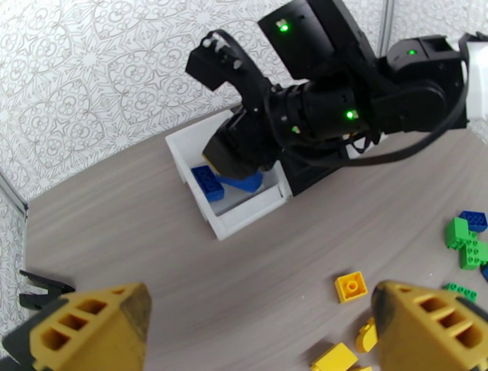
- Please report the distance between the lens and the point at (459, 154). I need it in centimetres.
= 43.3
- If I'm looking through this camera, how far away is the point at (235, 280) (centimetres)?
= 31.2
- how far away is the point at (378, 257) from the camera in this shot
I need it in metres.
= 0.315
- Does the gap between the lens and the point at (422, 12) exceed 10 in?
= Yes.
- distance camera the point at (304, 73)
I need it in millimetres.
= 178
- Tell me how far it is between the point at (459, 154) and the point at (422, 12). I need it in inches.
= 18.0
